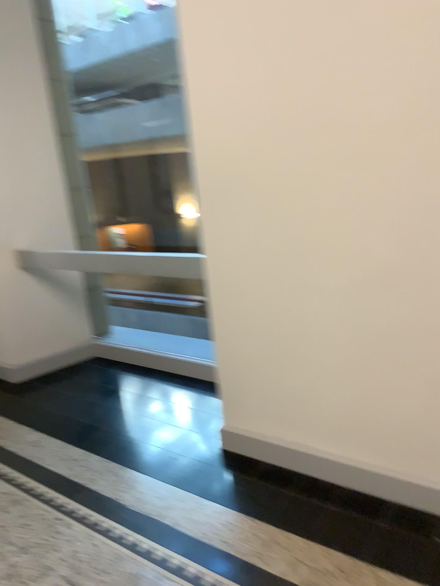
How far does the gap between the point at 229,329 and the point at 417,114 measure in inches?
47.3

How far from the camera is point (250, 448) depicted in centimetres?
238

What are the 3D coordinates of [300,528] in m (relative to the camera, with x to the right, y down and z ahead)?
(0.31, 0.93, 1.91)

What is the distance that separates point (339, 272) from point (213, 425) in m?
1.26

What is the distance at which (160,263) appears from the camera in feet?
9.04

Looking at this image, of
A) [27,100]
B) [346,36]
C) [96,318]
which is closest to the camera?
[346,36]

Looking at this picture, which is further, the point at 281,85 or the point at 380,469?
the point at 380,469

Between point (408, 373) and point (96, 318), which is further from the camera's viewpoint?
point (96, 318)

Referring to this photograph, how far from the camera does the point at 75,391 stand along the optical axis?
11.0 ft

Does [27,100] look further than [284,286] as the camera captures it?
Yes

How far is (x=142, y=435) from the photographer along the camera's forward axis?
2699 millimetres

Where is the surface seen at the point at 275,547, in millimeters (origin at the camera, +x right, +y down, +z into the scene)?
(204, 967, 1836)

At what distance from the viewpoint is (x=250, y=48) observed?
1877mm

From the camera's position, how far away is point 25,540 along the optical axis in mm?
2006

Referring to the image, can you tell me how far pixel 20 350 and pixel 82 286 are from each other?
0.66 meters

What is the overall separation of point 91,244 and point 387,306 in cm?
280

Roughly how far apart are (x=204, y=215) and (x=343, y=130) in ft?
2.44

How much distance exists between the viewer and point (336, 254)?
189cm

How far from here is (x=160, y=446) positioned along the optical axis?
2570mm

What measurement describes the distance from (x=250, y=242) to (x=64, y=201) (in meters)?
2.09

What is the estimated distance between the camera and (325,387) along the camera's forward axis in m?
2.08

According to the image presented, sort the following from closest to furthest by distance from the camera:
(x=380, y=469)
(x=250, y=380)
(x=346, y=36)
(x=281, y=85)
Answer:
1. (x=346, y=36)
2. (x=281, y=85)
3. (x=380, y=469)
4. (x=250, y=380)

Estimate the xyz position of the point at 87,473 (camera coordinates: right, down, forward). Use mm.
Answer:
(-664, 907, 2414)
